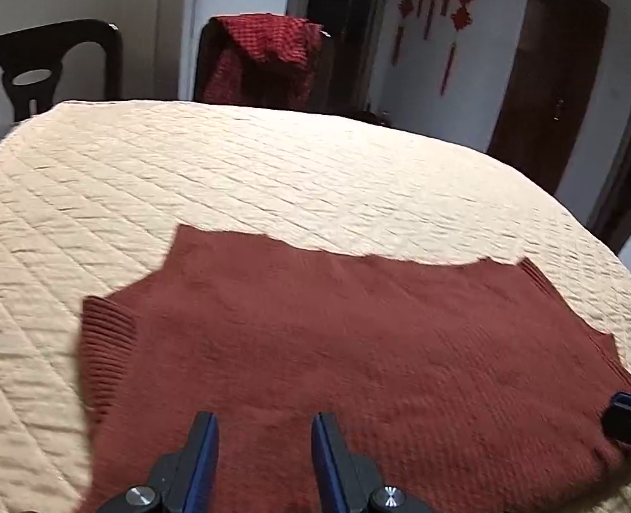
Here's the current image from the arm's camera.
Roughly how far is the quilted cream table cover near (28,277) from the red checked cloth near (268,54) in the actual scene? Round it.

Approx. 92 cm

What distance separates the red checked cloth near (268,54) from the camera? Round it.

Approx. 94 cm

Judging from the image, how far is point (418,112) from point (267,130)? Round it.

Approx. 262 cm

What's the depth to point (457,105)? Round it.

Approx. 241 cm

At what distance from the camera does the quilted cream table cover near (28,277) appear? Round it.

Approx. 21 cm

